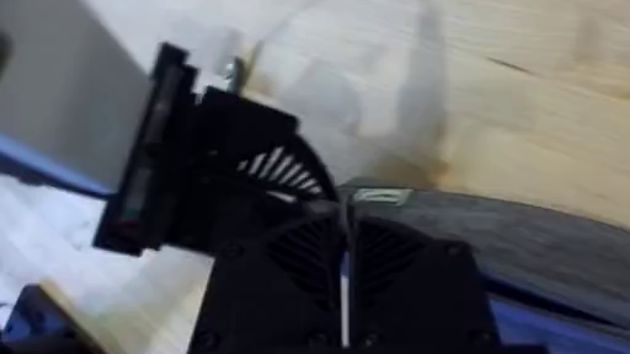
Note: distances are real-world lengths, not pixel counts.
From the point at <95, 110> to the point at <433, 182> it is 225 millimeters.
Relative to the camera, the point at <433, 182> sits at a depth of 319 millimeters.
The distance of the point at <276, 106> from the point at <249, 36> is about 79 millimeters.
